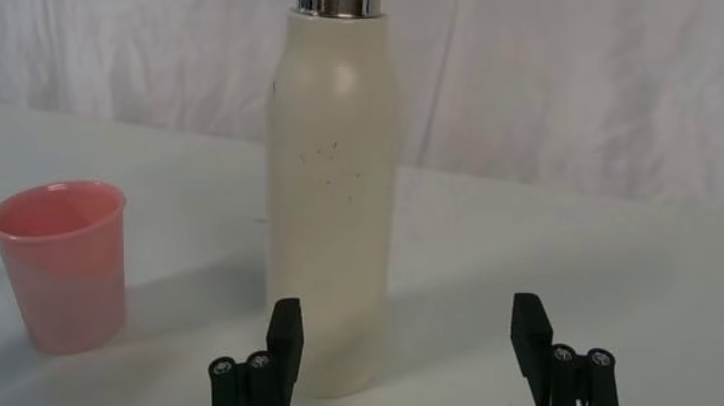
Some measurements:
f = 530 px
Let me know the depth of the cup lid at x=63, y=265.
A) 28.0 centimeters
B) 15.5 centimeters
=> A) 28.0 centimeters
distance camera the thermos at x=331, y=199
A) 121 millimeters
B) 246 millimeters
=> B) 246 millimeters
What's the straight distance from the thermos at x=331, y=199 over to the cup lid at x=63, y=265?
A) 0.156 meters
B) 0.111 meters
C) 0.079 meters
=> A) 0.156 meters
